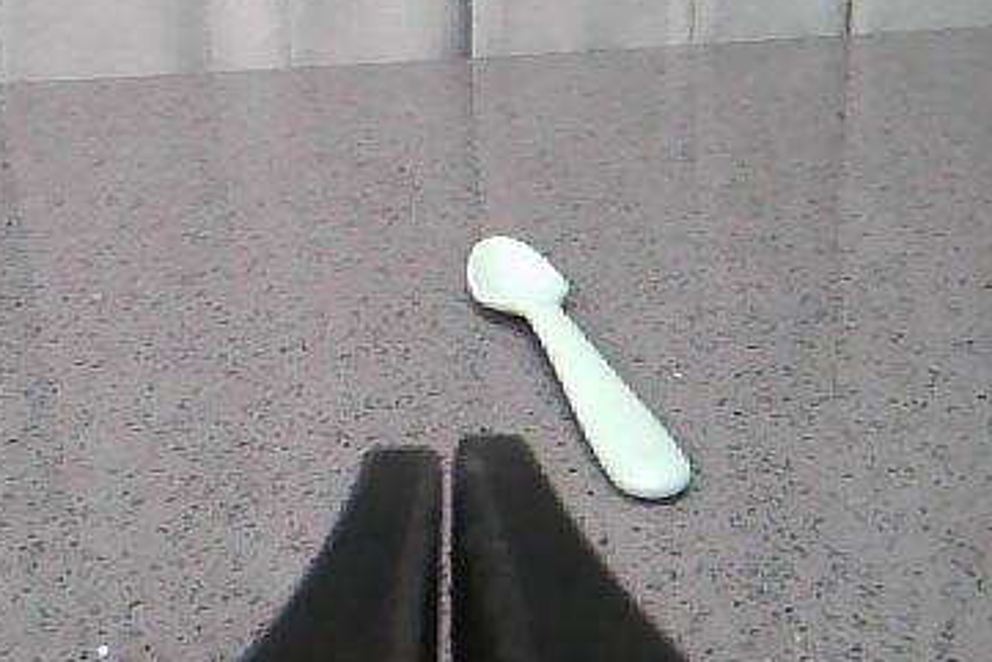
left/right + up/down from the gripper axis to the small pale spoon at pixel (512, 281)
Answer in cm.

right 3.2, down 13.0

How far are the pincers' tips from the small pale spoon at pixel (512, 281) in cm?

35.0

